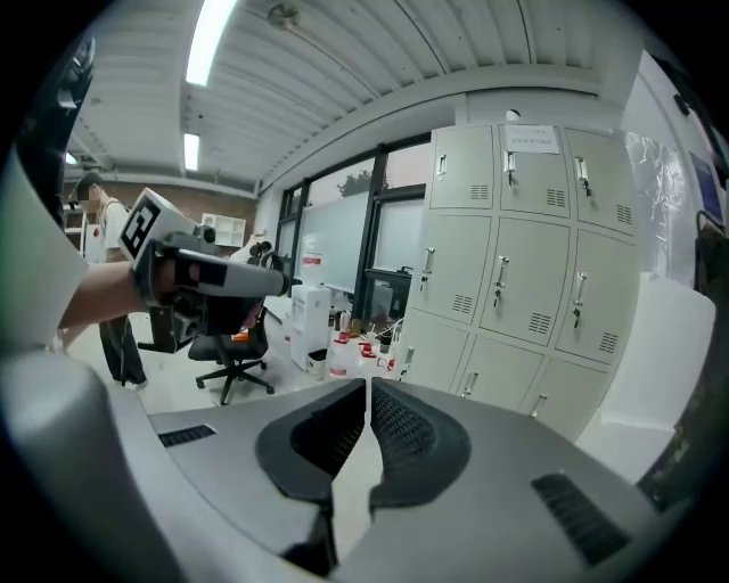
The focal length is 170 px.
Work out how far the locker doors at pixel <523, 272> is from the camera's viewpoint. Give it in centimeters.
Roughly 47.9 cm.
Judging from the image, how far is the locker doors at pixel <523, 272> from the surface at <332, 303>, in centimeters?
My estimate is 227.7 cm.
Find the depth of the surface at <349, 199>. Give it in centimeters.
Around 210.3 cm.
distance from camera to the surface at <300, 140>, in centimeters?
That's 203.4 cm.
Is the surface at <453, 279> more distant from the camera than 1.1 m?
No.
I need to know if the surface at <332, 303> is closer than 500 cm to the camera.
Yes.
